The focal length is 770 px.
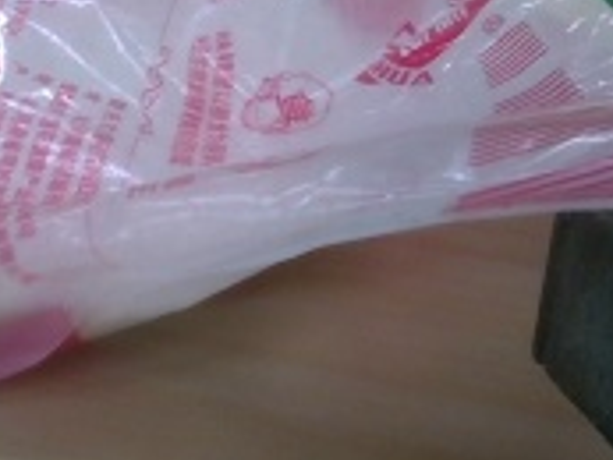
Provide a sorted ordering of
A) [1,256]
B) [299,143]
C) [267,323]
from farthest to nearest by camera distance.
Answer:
1. [267,323]
2. [299,143]
3. [1,256]

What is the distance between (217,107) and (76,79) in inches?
1.16

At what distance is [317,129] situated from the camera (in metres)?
0.144

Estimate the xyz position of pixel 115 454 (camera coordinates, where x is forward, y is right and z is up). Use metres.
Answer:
(0.152, -0.038, -0.045)

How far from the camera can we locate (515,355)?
0.150 metres

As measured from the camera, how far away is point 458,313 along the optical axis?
15.7 centimetres

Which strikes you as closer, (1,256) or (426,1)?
(1,256)

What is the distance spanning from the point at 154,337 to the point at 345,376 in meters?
0.042

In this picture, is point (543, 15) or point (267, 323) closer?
point (543, 15)

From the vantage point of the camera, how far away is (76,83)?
148 millimetres

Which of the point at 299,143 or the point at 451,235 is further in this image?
the point at 451,235

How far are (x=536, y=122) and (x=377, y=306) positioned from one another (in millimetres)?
64

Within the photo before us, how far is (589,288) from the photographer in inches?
3.63

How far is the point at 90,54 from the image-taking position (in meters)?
0.153

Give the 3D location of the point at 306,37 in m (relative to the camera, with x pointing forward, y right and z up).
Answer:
(0.154, 0.000, 0.039)

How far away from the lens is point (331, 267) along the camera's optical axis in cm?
16.8

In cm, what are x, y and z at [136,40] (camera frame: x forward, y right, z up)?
(15.7, -3.6, 4.0)

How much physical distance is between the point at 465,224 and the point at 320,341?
0.039 metres

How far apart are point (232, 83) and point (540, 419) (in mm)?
82

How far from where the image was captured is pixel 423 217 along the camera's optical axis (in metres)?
0.112

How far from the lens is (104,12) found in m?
0.159

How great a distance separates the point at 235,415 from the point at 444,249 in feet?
0.179

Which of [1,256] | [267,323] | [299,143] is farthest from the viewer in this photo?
[267,323]
